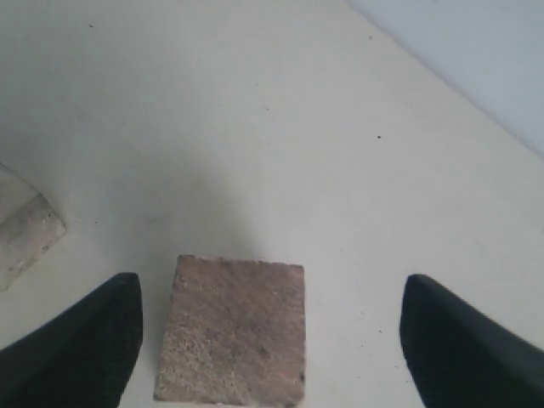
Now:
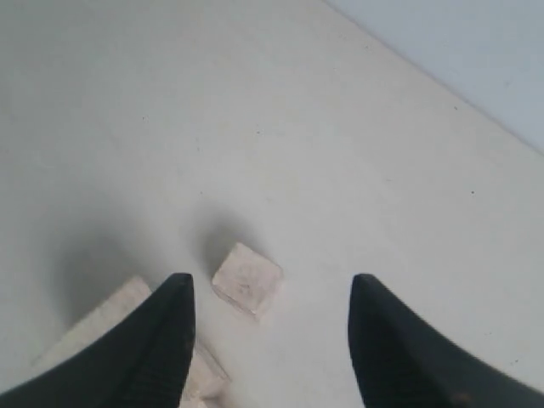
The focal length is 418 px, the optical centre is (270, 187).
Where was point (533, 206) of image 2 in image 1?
[449, 159]
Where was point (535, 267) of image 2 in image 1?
[447, 239]
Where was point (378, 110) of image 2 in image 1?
[260, 22]
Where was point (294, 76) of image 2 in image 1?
out of view
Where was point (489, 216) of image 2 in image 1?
[390, 166]
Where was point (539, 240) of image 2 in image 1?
[454, 204]
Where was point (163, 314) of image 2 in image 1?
on the gripper
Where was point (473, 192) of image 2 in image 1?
[372, 135]
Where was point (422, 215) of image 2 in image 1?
[298, 158]
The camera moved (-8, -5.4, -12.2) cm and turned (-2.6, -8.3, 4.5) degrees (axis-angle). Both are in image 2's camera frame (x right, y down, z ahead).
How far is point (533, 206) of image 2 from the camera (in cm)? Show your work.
Same point in image 1: (449, 159)
Lens distortion: small
With the camera's turn undone = (449, 159) rotated by (2.6, 8.3, -4.5) degrees = (523, 119)
Shift in y = 119 - 206 = -87 px
Pixels from centre = 119 - 187 = -68 px
Depth = (focal length * move down - pixels from centre * move ahead) / shift = (418 * (-5.4) - (-68) * (-12.2)) / (-87) = (-2257.2 - 829.6) / (-87) = -3086.8 / (-87) = 35.5 cm
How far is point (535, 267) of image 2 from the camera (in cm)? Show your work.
Same point in image 1: (447, 239)
Lens distortion: small
With the camera's turn undone = (447, 239) rotated by (2.6, 8.3, -4.5) degrees = (526, 206)
Shift in y = 206 - 267 = -61 px
Pixels from centre = 206 - 187 = 19 px
Depth = (focal length * move down - pixels from centre * move ahead) / shift = (418 * (-5.4) - 19 * (-12.2)) / (-61) = (-2257.2 - (-231.8)) / (-61) = -2025.4 / (-61) = 33.2 cm
